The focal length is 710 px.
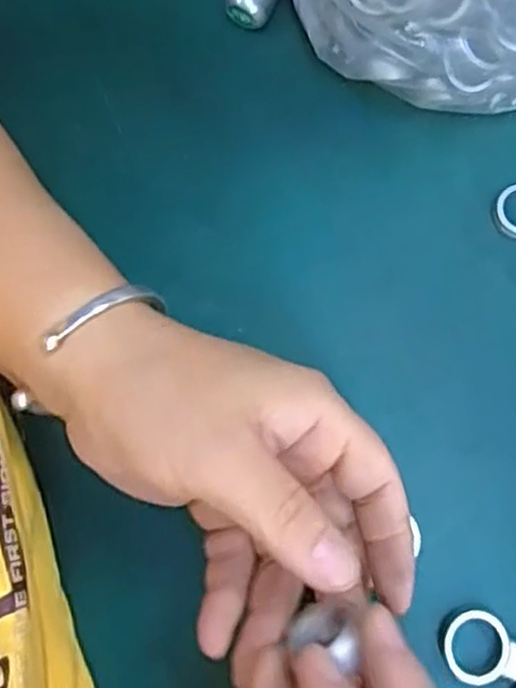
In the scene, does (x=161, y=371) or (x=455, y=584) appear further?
(x=455, y=584)

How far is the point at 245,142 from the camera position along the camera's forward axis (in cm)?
34.7

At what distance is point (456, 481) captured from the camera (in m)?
0.308

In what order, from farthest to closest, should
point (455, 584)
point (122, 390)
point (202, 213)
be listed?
point (202, 213) > point (455, 584) > point (122, 390)

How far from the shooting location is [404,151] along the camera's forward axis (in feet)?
1.090

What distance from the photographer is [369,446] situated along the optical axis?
0.244 metres

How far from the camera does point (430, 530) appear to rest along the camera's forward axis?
1.002 feet

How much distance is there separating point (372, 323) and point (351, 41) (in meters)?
0.129

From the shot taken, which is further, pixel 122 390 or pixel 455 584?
pixel 455 584

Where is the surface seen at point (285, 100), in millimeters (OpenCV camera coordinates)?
(15, -124, 348)

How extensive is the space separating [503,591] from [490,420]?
0.223 ft

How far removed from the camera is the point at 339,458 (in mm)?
243

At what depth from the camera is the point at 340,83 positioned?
1.125 feet

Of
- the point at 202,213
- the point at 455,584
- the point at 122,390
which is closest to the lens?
the point at 122,390

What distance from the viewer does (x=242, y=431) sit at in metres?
0.220

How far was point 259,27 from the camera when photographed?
0.352 m

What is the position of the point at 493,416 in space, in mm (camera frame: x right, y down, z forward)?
(105, 31, 309)

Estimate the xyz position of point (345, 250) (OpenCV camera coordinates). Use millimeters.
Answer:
(42, -45, 330)

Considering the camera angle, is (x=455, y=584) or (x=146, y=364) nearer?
(x=146, y=364)

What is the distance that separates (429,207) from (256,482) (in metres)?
0.168

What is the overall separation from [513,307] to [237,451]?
0.162m

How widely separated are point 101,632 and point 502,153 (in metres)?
0.267
